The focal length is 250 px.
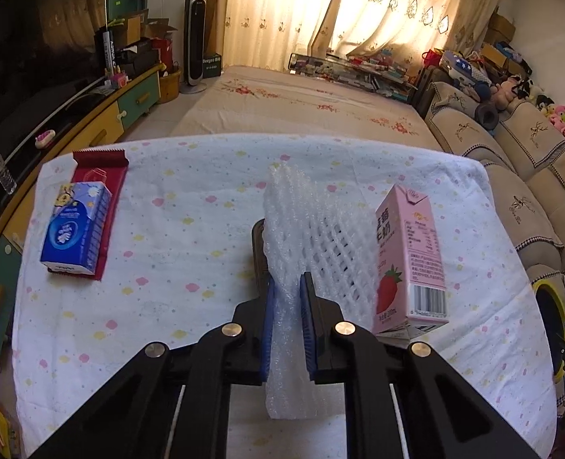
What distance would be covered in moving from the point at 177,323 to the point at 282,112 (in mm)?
1471

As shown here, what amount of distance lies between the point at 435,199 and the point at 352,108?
1.60 meters

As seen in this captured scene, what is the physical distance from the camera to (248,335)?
0.256 feet

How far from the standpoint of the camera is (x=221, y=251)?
18.6cm

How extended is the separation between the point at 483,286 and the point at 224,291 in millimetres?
267

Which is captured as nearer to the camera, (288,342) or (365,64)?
(288,342)

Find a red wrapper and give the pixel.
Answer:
(102, 174)

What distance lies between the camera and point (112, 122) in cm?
107.9

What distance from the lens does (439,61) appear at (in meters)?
1.60

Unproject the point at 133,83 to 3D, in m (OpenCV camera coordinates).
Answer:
(-0.939, -0.905, 1.151)

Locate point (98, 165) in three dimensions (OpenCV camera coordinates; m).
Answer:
(-0.178, -0.060, 0.186)

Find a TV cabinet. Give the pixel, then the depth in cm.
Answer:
[86,121], 87.3 cm

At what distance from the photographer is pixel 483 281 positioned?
0.21 m

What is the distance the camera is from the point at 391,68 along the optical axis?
6.163ft

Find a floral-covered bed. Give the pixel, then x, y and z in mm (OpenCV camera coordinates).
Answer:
(298, 106), at (103, -803, 1482)

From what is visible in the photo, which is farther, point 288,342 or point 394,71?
point 394,71

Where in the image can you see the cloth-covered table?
(189, 291)

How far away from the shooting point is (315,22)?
1780mm

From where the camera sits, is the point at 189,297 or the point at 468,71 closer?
the point at 189,297

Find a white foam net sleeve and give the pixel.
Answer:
(310, 235)

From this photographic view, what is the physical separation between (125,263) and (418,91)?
2.61 m

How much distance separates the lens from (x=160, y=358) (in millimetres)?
61

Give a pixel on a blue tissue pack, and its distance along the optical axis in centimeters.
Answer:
[76, 231], 13.9 centimeters
